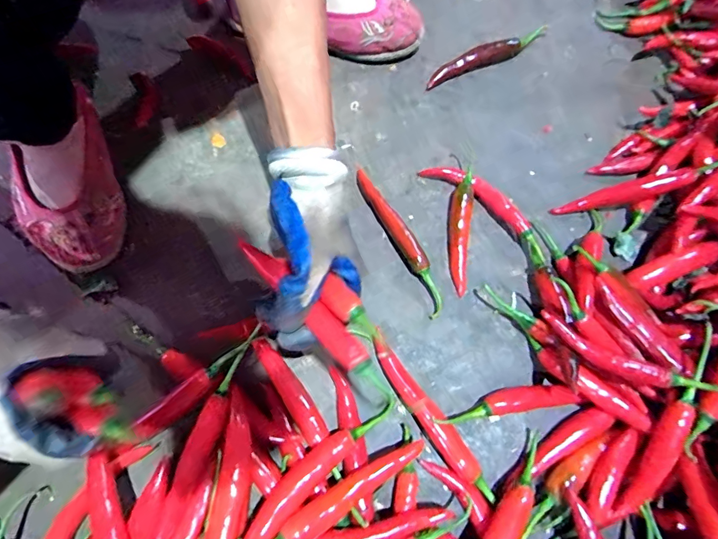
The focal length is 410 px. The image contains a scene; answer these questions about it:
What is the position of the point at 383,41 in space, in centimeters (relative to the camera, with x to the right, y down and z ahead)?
(2.7, -25.2, 45.9)

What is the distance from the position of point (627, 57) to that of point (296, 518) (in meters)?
0.60

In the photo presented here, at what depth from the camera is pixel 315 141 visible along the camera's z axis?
0.985 ft

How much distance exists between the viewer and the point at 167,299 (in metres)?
0.40

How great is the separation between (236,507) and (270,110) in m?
0.30

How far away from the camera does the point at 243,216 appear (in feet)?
1.37

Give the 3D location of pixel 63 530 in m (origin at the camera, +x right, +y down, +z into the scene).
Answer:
(-0.236, 0.208, 0.330)

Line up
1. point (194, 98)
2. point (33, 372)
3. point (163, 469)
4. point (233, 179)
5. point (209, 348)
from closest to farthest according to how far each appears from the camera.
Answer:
point (33, 372) < point (163, 469) < point (209, 348) < point (233, 179) < point (194, 98)

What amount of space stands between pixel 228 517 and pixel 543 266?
336mm

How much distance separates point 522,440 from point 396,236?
8.34 inches

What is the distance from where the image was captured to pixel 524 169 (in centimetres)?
44.1

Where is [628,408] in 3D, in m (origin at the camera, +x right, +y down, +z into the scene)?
(0.217, 0.112, 0.333)

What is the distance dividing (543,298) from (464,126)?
21.1 centimetres

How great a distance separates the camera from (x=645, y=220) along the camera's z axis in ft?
1.36

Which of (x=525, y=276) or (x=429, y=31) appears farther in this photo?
(x=429, y=31)

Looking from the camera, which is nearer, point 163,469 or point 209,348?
point 163,469

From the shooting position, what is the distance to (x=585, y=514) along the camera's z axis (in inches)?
12.22

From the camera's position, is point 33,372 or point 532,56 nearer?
point 33,372

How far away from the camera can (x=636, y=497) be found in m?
0.33

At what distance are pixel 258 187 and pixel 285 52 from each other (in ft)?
0.53

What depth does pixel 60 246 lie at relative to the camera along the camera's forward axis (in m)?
0.38

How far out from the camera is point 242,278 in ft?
1.31

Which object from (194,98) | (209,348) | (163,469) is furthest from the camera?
(194,98)
